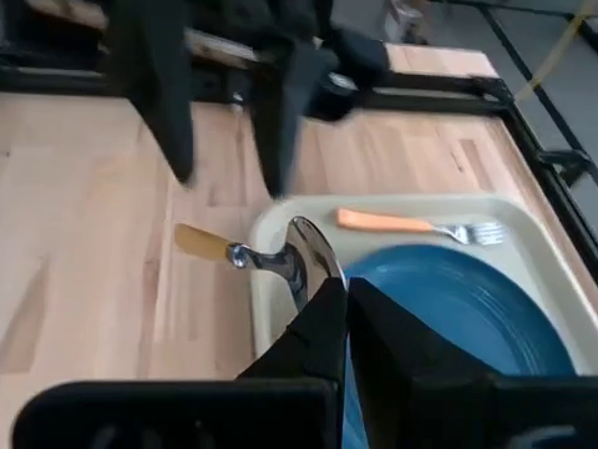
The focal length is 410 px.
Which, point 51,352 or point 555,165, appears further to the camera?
point 555,165

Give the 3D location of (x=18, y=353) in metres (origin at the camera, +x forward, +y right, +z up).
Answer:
(0.345, -0.238, -0.109)

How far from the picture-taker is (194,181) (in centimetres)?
48.0

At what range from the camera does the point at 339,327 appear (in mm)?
74

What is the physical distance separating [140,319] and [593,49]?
141.64 inches

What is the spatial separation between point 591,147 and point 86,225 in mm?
2538

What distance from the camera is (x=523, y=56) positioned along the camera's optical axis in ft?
8.545

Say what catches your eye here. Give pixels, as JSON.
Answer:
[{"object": "spoon", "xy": [277, 257]}]

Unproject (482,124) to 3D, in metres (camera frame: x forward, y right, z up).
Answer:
(0.623, 0.289, 0.158)

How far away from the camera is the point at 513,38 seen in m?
2.731

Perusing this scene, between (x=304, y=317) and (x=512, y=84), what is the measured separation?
2.796 m

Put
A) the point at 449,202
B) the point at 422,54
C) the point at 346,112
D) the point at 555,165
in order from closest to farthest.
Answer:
the point at 346,112, the point at 449,202, the point at 555,165, the point at 422,54

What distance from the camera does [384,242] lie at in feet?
1.509

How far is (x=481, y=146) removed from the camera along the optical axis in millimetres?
590

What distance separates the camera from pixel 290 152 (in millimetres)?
168

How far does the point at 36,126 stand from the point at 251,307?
0.353 m

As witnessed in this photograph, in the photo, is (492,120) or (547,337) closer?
(547,337)

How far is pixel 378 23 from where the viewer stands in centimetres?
247.1
